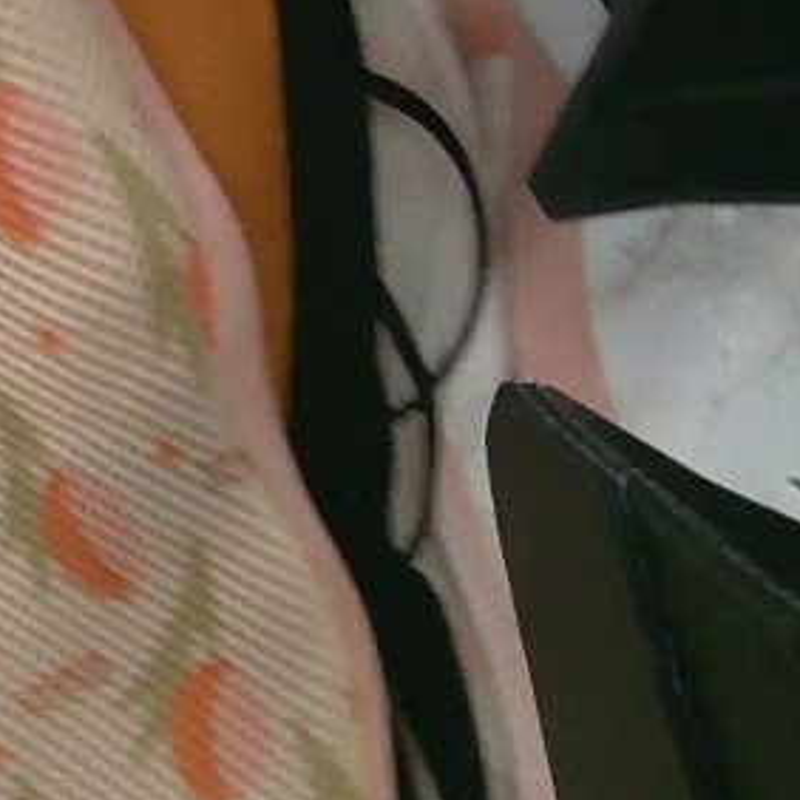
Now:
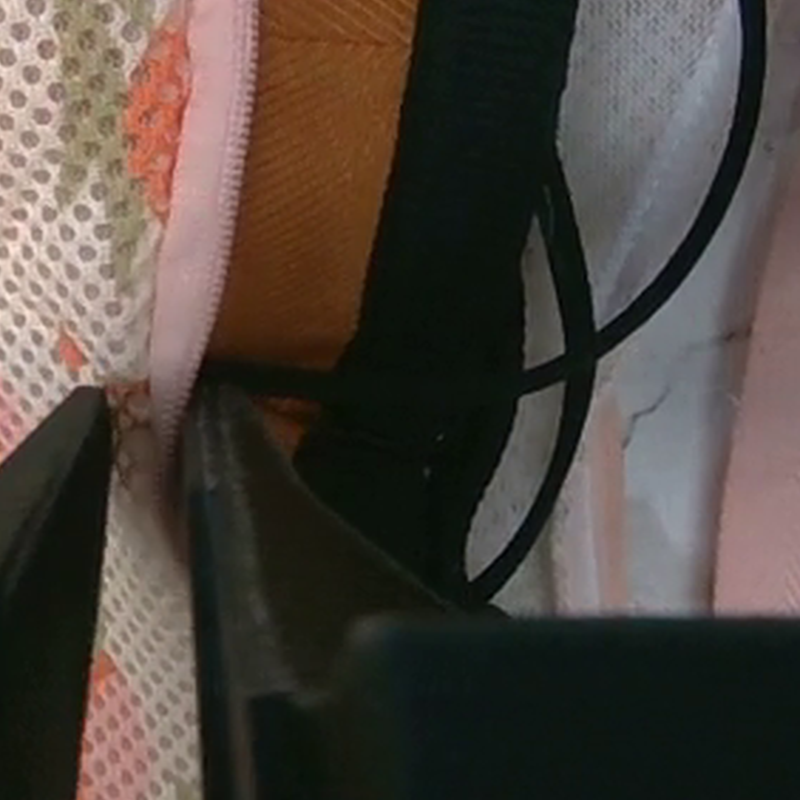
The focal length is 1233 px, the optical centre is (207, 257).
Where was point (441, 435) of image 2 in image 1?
[356, 468]
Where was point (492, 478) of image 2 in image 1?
[390, 495]
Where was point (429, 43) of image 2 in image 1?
[297, 231]
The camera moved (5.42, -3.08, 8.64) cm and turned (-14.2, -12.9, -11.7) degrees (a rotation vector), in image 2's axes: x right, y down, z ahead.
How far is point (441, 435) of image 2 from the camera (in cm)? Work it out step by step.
Same point in image 1: (356, 468)
Lens distortion: small
With the camera's turn undone = (356, 468) rotated by (14.2, 12.9, 11.7) degrees = (629, 220)
Disparity in y = 220 - 435 = -215 px
Pixels from centre = 220 - 257 = -37 px
Depth = (focal length * move down - pixels from centre * move ahead) / disparity = (1233 * (-3.08) - (-37) * 8.64) / (-215) = (-3797.64 - (-319.68)) / (-215) = -3477.96 / (-215) = 16.2 cm
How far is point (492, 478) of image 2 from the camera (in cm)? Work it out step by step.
Same point in image 1: (390, 495)
Lens distortion: small
With the camera's turn undone = (390, 495) rotated by (14.2, 12.9, 11.7) degrees = (657, 254)
Disparity in y = 254 - 478 = -224 px
Pixels from centre = 254 - 257 = -3 px
Depth = (focal length * move down - pixels from centre * move ahead) / disparity = (1233 * (-3.08) - (-3) * 8.64) / (-224) = (-3797.64 - (-25.92)) / (-224) = -3771.72 / (-224) = 16.8 cm
